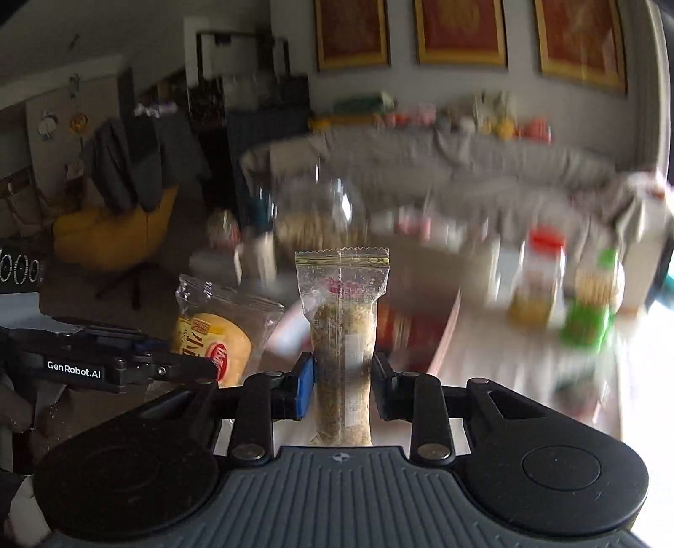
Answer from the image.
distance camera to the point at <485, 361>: 0.40 metres
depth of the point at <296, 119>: 2.35 metres
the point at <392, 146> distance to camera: 2.11 metres
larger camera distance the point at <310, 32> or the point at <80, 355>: the point at <310, 32>
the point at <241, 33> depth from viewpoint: 1.83 metres
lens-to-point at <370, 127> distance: 2.15 metres
